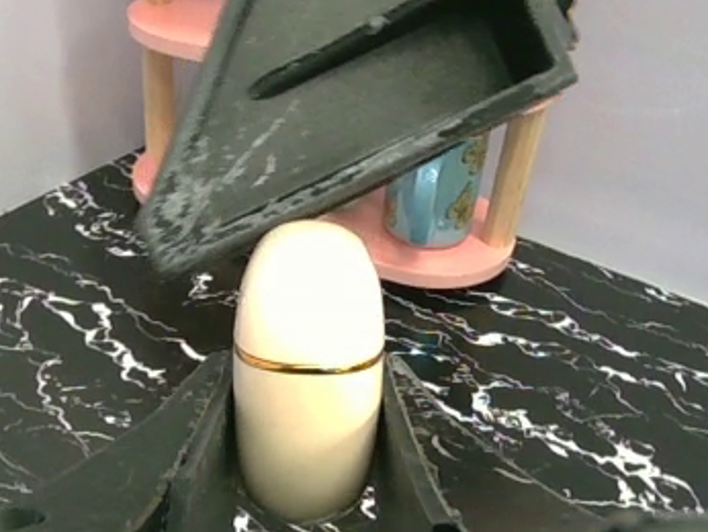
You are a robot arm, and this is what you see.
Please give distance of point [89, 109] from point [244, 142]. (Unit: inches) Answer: Approximately 29.4 inches.
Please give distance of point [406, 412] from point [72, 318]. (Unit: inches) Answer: Approximately 23.6 inches.
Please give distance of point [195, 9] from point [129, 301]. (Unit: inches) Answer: Approximately 11.1 inches.
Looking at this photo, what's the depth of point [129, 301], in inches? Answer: Approximately 27.0 inches.
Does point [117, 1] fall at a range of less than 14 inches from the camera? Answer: No.
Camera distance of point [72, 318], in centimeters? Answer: Approximately 65.9 centimeters.
